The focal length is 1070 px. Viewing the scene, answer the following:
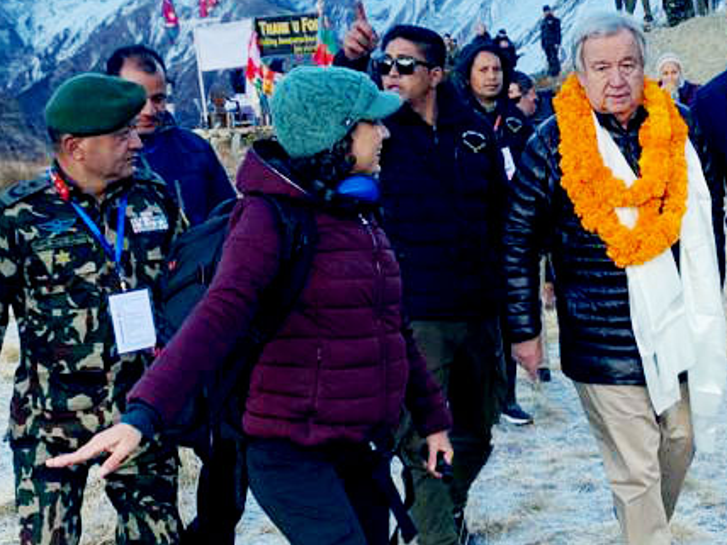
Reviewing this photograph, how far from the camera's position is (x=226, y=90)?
41042 millimetres

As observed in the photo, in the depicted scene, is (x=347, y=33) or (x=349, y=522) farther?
(x=347, y=33)

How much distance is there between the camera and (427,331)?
13.4 ft

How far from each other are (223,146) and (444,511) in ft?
86.9

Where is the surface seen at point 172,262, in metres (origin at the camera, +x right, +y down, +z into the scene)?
(-0.56, -0.04, 3.26)

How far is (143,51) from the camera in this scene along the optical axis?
4.65 metres

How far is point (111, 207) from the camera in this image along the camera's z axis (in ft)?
11.1

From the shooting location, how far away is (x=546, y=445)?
588cm

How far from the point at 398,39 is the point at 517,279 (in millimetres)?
1093

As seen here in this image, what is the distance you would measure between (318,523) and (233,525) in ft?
5.54

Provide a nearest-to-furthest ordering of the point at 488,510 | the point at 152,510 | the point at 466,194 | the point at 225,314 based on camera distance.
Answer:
the point at 225,314 < the point at 152,510 < the point at 466,194 < the point at 488,510

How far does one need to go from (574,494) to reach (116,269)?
2691 millimetres

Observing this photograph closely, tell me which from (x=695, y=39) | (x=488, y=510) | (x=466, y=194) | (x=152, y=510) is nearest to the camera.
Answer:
(x=152, y=510)

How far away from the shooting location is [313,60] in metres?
29.9

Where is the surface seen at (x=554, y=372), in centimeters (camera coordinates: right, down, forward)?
(136, 70, 756)

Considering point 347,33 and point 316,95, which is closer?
point 316,95

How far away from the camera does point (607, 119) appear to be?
3538mm

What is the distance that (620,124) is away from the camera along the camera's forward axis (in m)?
3.54

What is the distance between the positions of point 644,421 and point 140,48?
2.65 m

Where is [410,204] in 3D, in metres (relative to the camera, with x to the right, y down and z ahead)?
(0.19, -0.27, 4.15)

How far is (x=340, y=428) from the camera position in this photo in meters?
2.61

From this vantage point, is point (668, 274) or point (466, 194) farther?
point (466, 194)

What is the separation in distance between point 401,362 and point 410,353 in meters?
0.12
